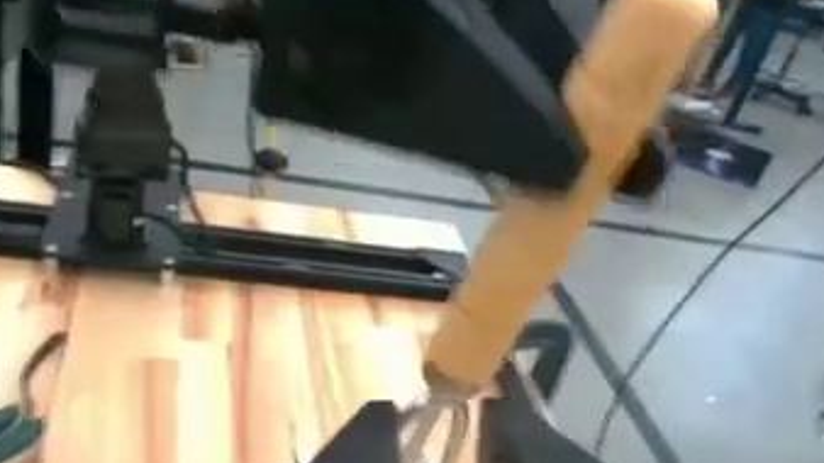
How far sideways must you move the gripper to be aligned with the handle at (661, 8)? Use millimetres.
38mm right

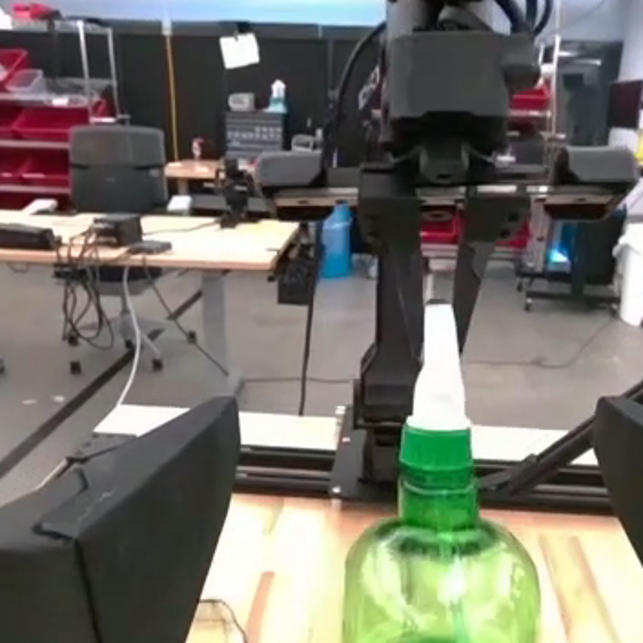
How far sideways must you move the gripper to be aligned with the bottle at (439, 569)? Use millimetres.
17mm right

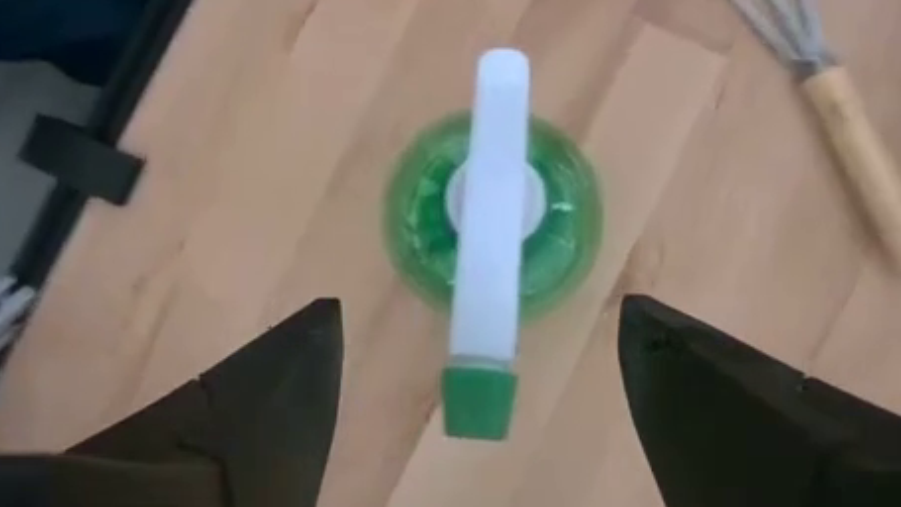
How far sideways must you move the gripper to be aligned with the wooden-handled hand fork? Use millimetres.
156mm right

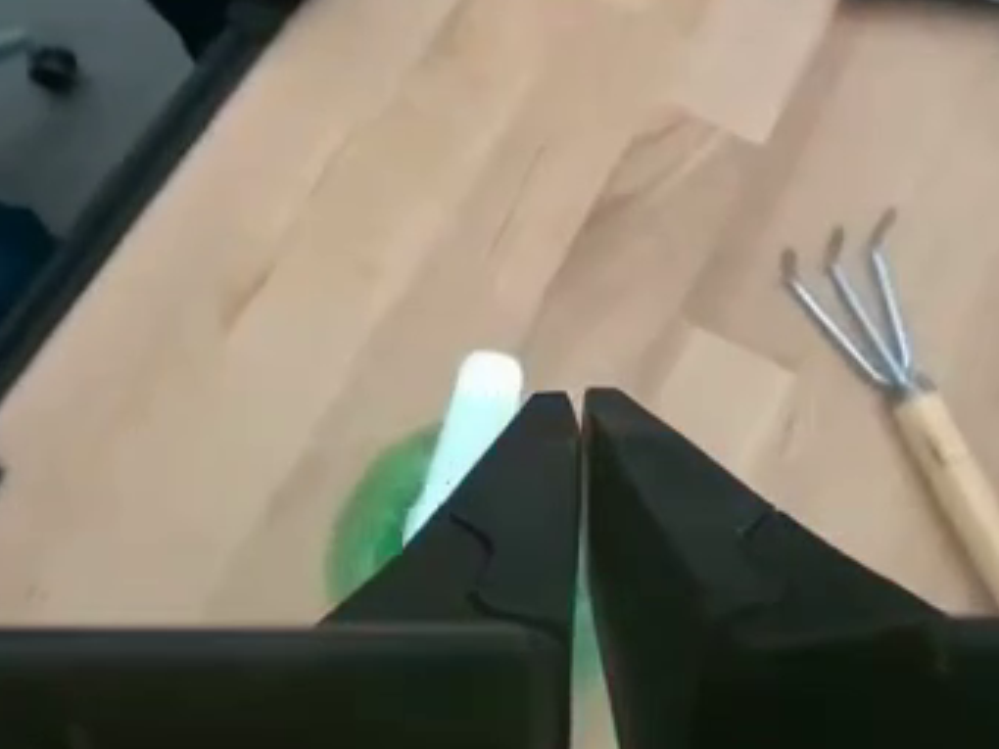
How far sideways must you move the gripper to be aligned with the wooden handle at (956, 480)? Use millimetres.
141mm right

